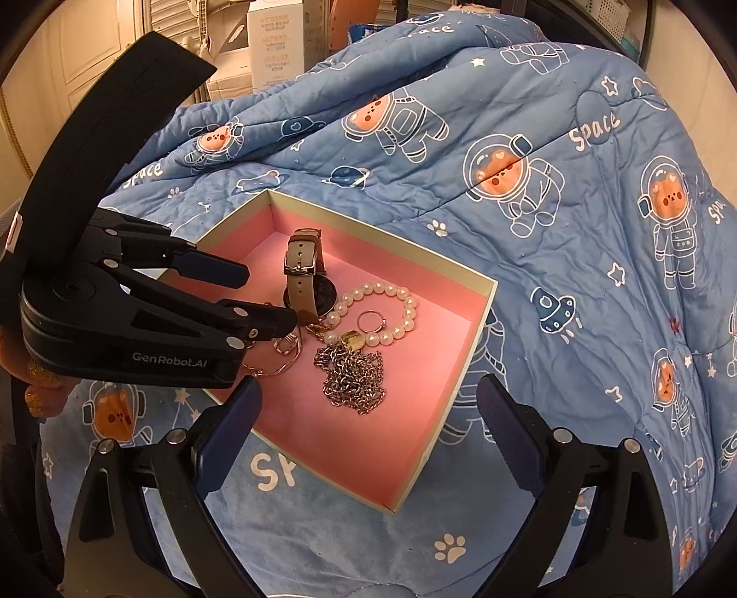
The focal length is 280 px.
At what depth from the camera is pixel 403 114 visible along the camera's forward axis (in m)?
0.229

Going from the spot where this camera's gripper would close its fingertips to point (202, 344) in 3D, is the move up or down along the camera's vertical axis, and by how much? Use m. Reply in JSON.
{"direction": "up", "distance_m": 0.021}

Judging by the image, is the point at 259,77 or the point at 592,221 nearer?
the point at 592,221

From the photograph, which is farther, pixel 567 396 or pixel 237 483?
pixel 567 396

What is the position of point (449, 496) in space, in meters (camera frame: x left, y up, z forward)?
(-0.048, -0.118, 0.132)

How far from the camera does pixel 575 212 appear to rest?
212mm

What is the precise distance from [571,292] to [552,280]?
2.3cm

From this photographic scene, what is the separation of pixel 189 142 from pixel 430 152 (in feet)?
0.988

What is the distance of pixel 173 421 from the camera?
14.3cm

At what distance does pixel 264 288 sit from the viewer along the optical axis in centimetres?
21.5

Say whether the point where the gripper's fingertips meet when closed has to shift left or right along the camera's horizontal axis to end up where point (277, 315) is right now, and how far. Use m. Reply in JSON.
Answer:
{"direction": "left", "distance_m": 0.049}

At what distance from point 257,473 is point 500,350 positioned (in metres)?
0.183

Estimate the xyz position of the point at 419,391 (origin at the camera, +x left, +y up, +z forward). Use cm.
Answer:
(-3.4, -6.1, 17.4)

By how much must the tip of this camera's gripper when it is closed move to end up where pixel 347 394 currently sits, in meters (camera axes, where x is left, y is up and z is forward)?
(0.013, -0.023, 0.037)

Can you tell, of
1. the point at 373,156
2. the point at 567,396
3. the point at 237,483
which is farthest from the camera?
the point at 373,156

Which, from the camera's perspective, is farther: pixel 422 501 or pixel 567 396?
pixel 567 396

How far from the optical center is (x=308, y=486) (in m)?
0.133

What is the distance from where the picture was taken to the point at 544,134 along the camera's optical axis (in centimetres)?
19.1

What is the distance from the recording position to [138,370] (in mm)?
63

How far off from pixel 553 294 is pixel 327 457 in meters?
0.231

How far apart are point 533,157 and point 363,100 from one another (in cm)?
20.7

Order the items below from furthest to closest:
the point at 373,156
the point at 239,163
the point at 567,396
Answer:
the point at 239,163, the point at 373,156, the point at 567,396

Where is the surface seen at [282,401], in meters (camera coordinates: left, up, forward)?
(0.053, -0.066, 0.164)

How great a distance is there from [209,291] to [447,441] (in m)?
0.202

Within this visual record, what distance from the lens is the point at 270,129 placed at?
27.9cm

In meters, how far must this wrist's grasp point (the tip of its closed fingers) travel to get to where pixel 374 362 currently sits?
0.052

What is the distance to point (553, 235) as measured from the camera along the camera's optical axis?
225 millimetres
